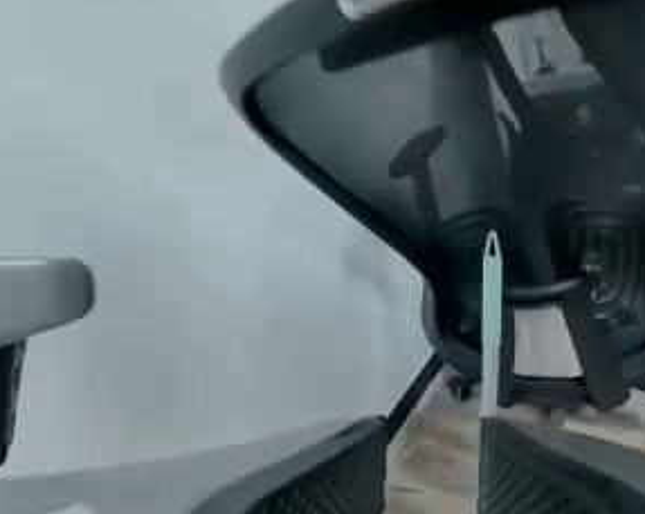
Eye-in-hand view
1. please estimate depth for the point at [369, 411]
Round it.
84 cm
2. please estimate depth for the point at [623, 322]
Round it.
37 cm
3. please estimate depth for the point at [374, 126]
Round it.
33 cm
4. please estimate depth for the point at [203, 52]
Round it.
57 cm
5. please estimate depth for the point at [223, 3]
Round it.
58 cm
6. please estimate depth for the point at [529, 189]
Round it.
32 cm
